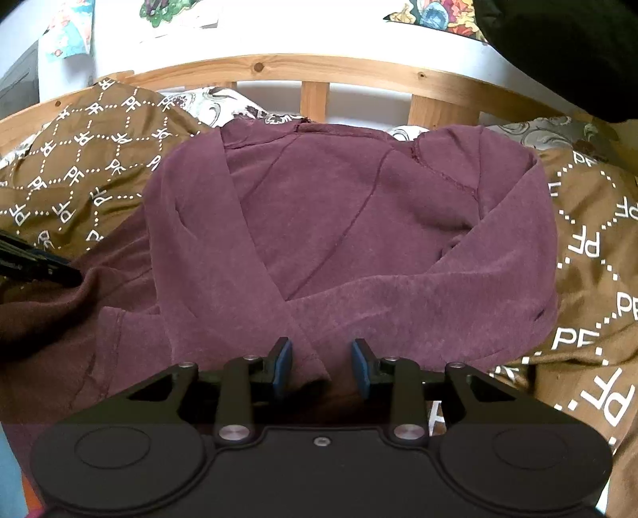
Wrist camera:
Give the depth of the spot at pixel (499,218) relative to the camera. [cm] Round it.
~20 cm
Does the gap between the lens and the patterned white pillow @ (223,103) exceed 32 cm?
Yes
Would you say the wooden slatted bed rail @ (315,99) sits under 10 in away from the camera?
No
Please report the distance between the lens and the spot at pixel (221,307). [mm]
~187 mm
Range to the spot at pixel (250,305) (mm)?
~189 mm
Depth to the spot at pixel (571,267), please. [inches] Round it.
~7 in
